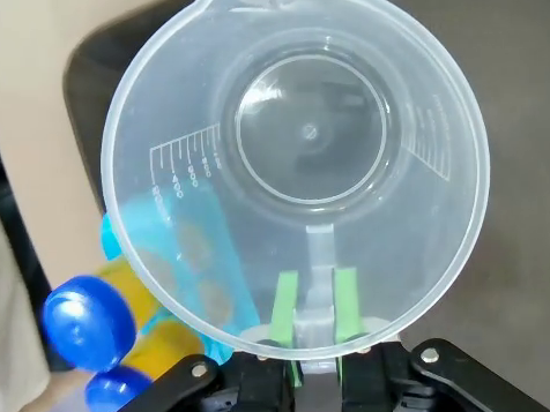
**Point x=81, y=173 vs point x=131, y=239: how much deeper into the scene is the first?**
13.8 cm

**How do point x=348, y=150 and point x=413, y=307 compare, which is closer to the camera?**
point x=413, y=307

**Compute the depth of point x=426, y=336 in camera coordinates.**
23.4 cm

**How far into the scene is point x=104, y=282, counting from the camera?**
13.7 cm

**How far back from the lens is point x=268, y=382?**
9.7 cm

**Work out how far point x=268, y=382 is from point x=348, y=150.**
12.2 cm

